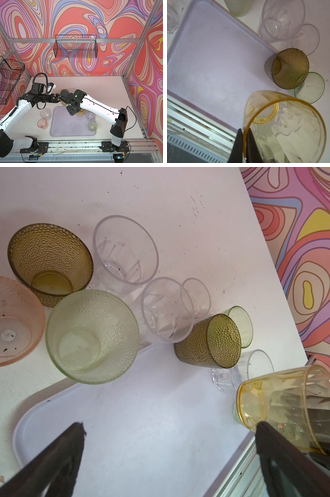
**Question:** From the jaws, how far left or right is the pale green dotted tumbler located at (91,335) in centimetres? Use a full sentence.
**Answer:** To be in line with the pale green dotted tumbler located at (91,335), the fingertips should slide 10.9 cm left.

**Question:** how far in front of the tool tip is the pale green dotted tumbler located at (91,335), along the approach
(Unit: centimetres) Use a full sentence.
**Answer:** To be level with the pale green dotted tumbler located at (91,335), the gripper must still advance 17.3 cm.

